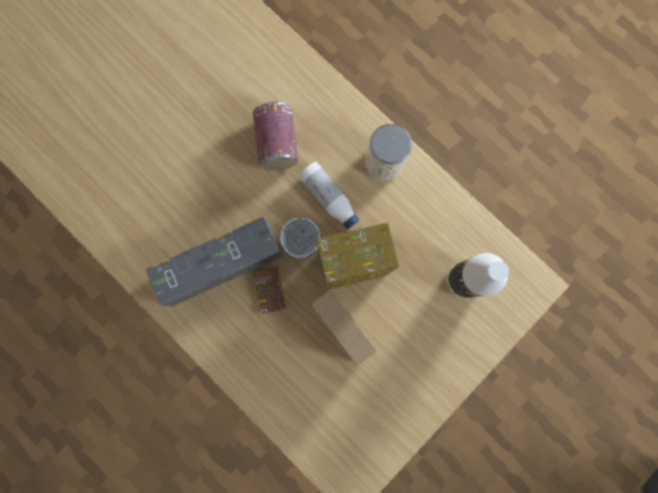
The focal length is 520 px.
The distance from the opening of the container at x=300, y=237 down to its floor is 6.4 cm.
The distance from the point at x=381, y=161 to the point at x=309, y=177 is 14.3 cm.
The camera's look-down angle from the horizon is 82°.
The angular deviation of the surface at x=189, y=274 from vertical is 90°.
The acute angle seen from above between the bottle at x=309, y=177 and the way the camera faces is 40°.
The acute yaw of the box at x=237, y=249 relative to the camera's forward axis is 64°.
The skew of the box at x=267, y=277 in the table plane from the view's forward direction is 13°.
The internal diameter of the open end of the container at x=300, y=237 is 6.7 cm.
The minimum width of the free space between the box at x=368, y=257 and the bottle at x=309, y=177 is 2.9 cm.
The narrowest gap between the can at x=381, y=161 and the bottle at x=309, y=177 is 6.9 cm.
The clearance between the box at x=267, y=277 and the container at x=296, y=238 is 3.3 cm.
